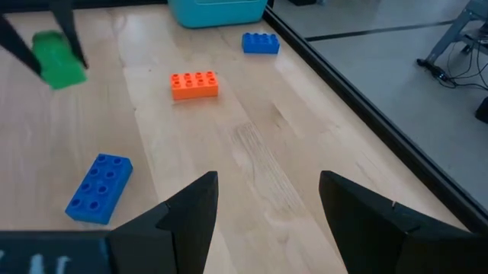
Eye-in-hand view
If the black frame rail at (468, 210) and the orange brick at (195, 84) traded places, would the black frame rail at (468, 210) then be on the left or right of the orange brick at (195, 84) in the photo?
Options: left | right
left
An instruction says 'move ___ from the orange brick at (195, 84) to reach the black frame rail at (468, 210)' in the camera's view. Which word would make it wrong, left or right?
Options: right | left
left
